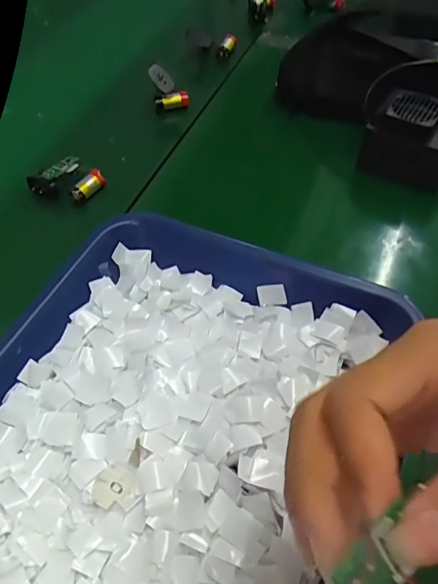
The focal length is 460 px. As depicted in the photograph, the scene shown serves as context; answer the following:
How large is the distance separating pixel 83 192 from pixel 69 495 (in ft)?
0.86

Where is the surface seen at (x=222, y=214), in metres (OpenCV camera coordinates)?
(0.007, -0.160, 0.965)

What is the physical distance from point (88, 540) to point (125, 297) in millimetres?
160

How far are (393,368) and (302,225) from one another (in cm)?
77.4

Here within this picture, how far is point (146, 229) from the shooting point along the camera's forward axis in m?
0.36

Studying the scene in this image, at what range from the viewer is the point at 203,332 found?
1.061 feet

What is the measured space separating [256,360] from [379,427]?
0.527ft

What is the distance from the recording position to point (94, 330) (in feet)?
1.09

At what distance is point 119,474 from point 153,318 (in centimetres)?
10.7

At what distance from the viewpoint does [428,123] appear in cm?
38.1

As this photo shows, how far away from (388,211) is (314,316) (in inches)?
7.80

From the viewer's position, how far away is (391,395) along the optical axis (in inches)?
6.02

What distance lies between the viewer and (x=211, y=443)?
0.27 m

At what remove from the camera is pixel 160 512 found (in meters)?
0.25

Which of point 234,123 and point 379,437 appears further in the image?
point 234,123

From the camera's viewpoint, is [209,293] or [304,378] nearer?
[304,378]

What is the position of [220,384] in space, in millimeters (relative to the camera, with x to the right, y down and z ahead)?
(1, 57, 289)

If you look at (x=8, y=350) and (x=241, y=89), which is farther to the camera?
(x=241, y=89)

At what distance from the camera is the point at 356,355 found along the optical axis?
0.31 m

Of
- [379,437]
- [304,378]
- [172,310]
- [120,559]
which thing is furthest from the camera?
[172,310]

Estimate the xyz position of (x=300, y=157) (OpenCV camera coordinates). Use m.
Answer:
(0.131, -0.216, 0.746)

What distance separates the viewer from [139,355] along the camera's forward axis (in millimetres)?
310

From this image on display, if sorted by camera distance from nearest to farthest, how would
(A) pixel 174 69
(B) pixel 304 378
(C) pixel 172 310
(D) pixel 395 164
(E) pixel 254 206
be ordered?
(B) pixel 304 378
(C) pixel 172 310
(D) pixel 395 164
(A) pixel 174 69
(E) pixel 254 206
